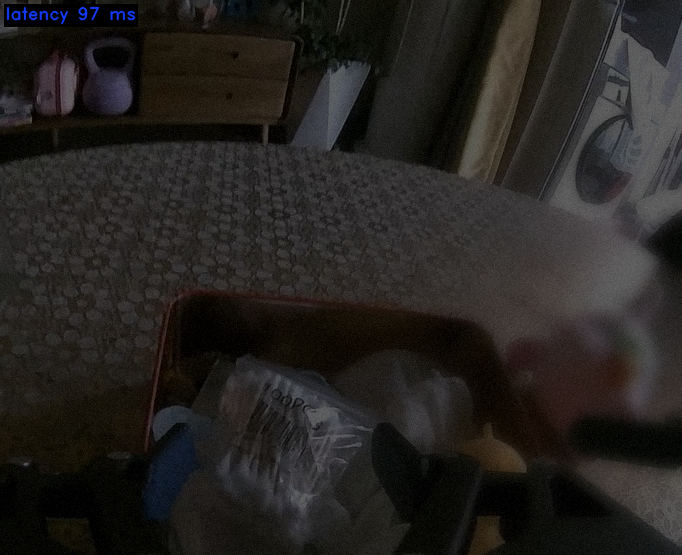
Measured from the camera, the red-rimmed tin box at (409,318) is 0.255 meters away.
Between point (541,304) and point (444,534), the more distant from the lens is point (541,304).
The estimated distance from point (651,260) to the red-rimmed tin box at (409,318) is 0.664 meters.
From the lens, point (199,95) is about 1.378 meters away.
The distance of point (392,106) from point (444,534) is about 1.801 meters.
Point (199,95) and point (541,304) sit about 1.318 meters from each other.
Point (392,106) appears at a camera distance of 1.705 meters.
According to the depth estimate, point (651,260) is 0.668 meters from the camera.
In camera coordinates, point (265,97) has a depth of 1.481 meters.
